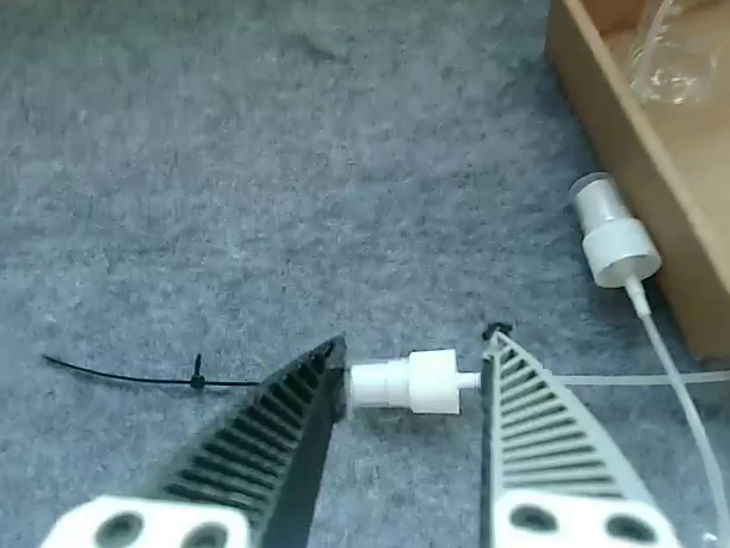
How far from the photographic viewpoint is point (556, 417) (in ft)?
0.322

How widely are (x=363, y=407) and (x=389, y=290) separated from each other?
48 mm

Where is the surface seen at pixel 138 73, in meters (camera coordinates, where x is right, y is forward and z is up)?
(-0.119, 0.283, 0.105)

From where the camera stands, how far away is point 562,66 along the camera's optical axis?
230mm

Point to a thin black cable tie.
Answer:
[197,381]

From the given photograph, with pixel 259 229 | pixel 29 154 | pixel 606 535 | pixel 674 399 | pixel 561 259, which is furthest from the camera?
pixel 29 154

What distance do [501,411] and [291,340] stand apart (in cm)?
13.2

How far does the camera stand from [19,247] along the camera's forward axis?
0.844 ft

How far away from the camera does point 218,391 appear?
0.218 meters

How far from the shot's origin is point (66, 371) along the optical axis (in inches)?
9.13

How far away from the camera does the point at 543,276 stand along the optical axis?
214 mm

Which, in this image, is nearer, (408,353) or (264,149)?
(408,353)

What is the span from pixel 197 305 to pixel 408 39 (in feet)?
0.527

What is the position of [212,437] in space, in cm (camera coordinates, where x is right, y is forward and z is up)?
(-2.7, 9.6, -2.9)

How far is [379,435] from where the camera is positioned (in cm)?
20.3

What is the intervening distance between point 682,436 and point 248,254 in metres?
0.180

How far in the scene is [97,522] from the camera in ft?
0.242

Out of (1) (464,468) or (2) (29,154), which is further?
(2) (29,154)
